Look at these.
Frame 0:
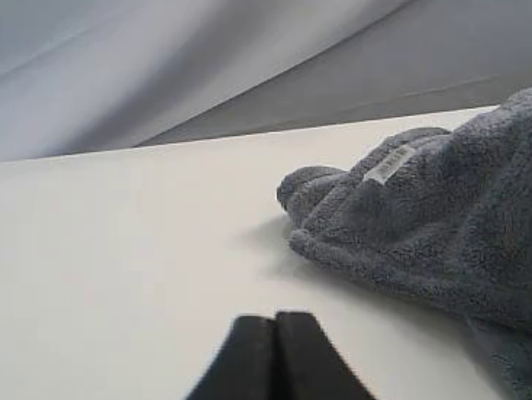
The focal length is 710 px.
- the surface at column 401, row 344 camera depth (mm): 416
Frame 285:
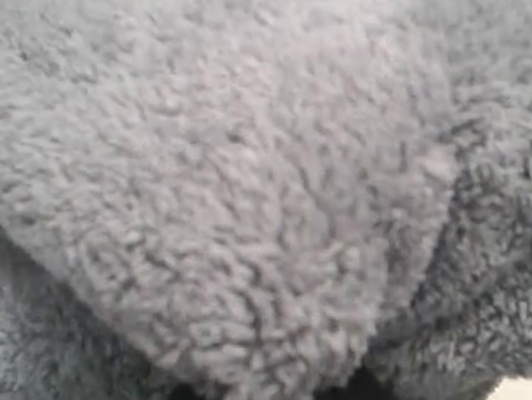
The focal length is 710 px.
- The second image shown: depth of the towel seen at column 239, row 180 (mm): 97
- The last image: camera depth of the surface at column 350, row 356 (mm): 94
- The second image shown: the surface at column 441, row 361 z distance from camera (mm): 112
